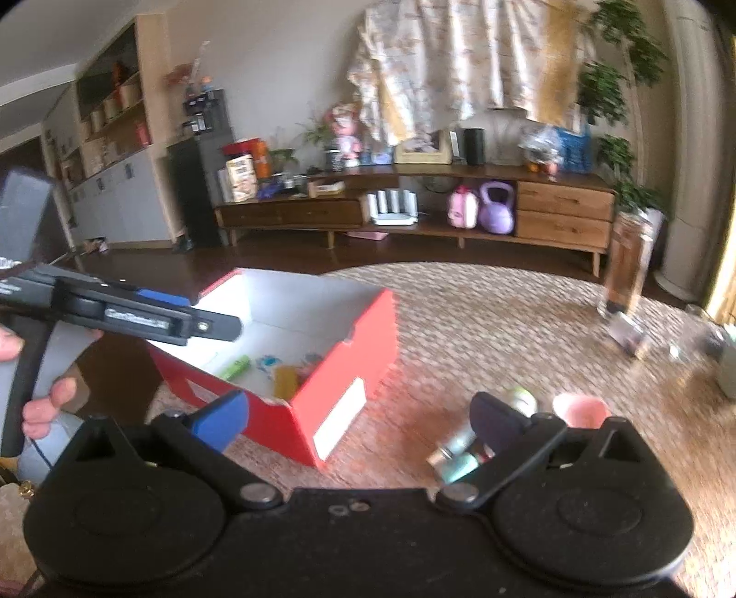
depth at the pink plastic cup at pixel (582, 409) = 0.33 metres.
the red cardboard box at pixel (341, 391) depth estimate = 0.35 metres.
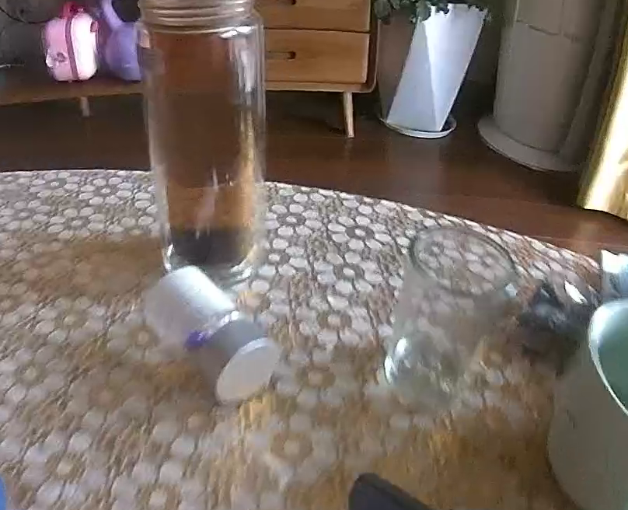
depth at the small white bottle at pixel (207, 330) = 0.27 metres.
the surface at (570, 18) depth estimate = 1.31 metres.
